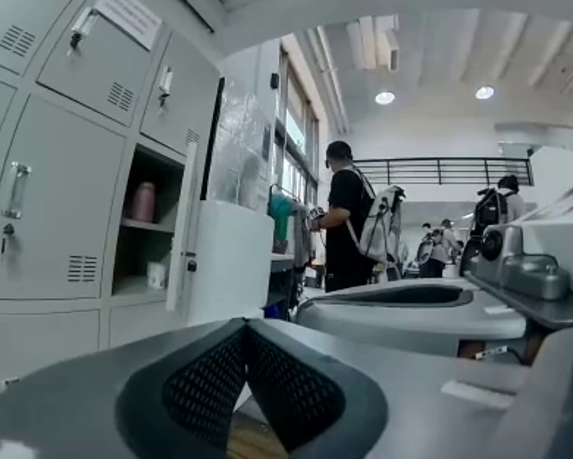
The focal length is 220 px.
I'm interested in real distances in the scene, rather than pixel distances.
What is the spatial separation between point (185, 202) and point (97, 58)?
45.1 centimetres

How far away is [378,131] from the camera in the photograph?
5967 millimetres

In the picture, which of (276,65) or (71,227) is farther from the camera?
(276,65)

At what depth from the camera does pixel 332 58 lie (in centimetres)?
417.2

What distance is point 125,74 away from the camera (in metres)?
0.42

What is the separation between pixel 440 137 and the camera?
5356 millimetres

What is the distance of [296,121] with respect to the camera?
441.4 cm

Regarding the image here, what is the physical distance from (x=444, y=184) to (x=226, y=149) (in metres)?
6.55

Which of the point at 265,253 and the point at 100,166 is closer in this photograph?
the point at 100,166

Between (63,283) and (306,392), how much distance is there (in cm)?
56.1

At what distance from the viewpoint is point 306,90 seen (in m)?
4.70

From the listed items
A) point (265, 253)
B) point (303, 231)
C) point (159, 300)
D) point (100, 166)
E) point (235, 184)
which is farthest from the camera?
point (303, 231)

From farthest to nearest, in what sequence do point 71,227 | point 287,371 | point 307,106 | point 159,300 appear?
point 307,106, point 159,300, point 71,227, point 287,371

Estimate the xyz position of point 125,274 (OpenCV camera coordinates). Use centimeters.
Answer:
(-62.9, 19.1, 73.5)

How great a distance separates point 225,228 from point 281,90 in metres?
3.50

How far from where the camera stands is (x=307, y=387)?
7.1 cm

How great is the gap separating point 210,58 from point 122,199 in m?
1.50

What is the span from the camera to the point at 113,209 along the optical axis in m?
0.45

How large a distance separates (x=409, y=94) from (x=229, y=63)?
604.2cm

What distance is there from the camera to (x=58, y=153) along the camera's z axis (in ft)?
0.99

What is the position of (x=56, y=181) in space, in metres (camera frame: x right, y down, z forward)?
(-0.478, -0.095, 0.310)

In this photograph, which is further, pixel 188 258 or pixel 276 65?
pixel 276 65

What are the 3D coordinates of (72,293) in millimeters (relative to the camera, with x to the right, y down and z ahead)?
(-474, 159, 357)
